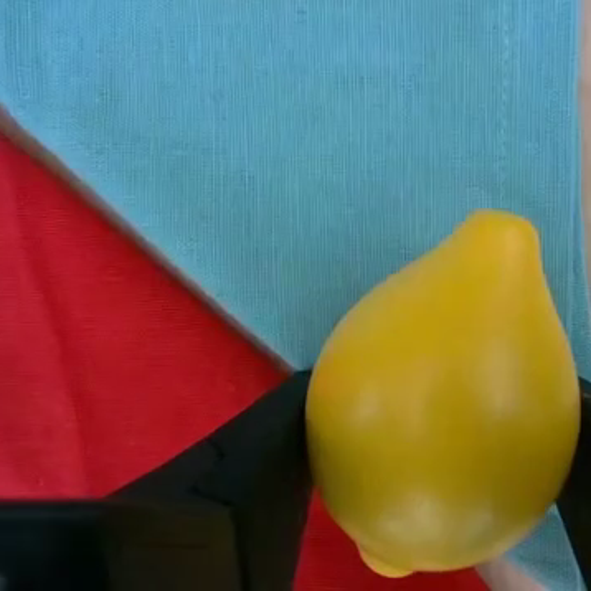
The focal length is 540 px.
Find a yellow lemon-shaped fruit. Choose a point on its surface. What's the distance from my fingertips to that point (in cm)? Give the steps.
Where the fingertips would meet: pixel (414, 394), depth: about 11.0 cm
Yellow lemon-shaped fruit: pixel (443, 411), depth: about 7.1 cm
Forward = object depth - fingertip depth = 7.1 - 11.0 = -3.9 cm
Right of the fingertips: about 0.0 cm
Down from the fingertips: about -0.4 cm
Straight-line distance = sqrt(forward^2 + right^2 + down^2) = sqrt((-3.9)^2 + 0.0^2 + (-0.4)^2) = 3.9 cm
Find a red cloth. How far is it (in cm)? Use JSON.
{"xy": [35, 365], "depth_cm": 10.8}
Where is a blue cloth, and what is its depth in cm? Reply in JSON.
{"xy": [291, 129], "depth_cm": 9.7}
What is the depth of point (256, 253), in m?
0.101
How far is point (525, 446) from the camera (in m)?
0.073
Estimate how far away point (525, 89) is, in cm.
9.4
